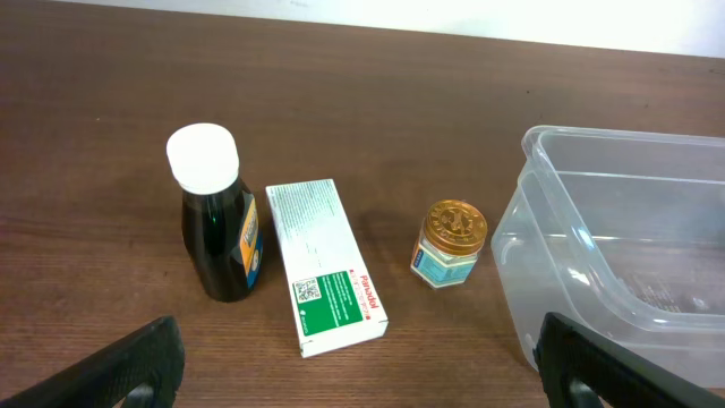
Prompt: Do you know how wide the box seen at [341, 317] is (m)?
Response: around 0.047 metres

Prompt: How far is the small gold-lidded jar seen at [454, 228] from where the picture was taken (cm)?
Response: around 23.0 centimetres

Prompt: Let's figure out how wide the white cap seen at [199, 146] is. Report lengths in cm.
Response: around 3.0 centimetres

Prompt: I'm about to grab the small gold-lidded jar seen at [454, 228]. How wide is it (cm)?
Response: around 3.8 centimetres

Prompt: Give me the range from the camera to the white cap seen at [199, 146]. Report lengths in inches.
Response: around 6.7 inches

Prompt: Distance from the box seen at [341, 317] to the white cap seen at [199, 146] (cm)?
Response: around 11.7 centimetres

